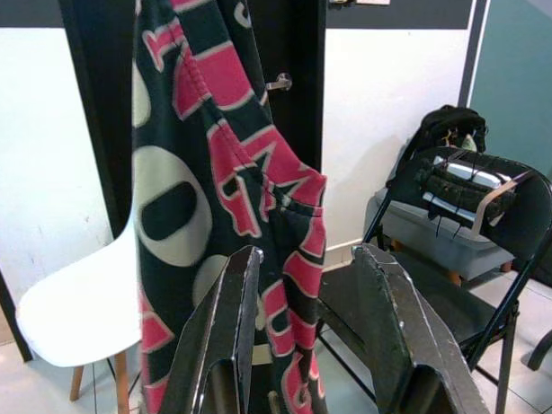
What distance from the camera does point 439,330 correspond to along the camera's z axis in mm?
73

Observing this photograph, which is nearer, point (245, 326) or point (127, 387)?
point (245, 326)

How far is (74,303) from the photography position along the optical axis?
0.862m

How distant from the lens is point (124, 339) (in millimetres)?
768

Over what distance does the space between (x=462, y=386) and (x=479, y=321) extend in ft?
3.199

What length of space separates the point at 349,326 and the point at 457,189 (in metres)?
0.487

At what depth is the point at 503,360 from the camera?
966 millimetres

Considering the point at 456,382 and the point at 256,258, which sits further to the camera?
the point at 256,258

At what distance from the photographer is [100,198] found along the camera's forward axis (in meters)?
1.111

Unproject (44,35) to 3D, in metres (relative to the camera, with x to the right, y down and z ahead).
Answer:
(-0.582, -0.432, 0.917)

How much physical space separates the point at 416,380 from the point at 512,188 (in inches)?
40.61

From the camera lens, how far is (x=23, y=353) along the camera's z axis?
1.117 m

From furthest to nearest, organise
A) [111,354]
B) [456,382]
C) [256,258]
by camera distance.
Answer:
[111,354] → [256,258] → [456,382]

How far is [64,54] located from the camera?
3.135ft

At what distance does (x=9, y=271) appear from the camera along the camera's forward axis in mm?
1045

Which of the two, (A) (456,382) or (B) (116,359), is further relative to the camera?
(B) (116,359)

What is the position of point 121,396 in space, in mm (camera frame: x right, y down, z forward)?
(-356, 439, 836)

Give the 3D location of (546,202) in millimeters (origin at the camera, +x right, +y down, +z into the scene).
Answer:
(655, -11, 871)

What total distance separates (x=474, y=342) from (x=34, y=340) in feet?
3.231

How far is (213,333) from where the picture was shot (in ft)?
0.242

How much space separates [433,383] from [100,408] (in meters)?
1.157

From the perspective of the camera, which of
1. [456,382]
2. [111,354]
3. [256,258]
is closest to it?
[456,382]

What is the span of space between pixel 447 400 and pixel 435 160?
109.7cm
